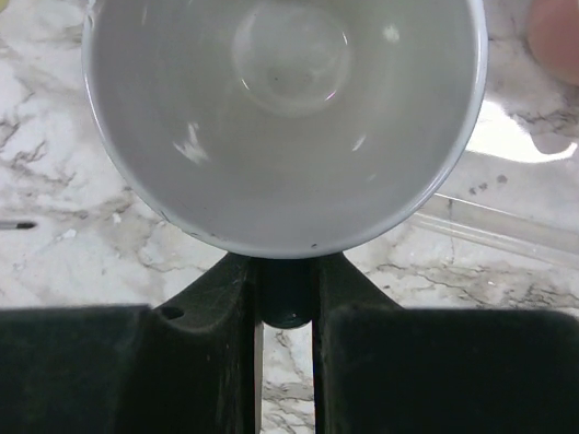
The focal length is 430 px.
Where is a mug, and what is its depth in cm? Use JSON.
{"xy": [285, 59], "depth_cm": 11.3}
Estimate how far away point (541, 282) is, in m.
0.275
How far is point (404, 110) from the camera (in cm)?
10.1
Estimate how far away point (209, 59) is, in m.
0.109
